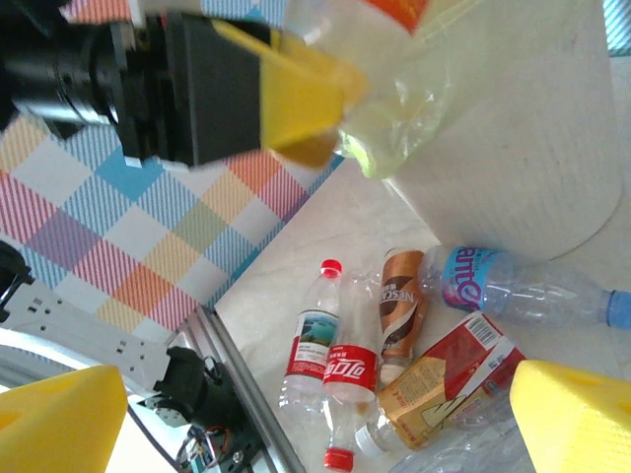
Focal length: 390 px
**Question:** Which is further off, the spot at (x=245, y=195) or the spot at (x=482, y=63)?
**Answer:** the spot at (x=245, y=195)

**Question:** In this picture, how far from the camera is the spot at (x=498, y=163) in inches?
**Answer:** 13.1 in

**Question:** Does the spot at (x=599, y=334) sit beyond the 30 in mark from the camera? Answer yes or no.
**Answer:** no

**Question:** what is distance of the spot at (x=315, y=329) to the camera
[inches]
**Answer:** 19.9 in

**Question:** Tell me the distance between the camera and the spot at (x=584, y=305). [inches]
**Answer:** 13.5 in

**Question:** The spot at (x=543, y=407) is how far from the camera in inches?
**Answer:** 3.2 in

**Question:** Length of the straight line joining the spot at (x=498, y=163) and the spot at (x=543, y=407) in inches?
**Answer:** 11.5 in

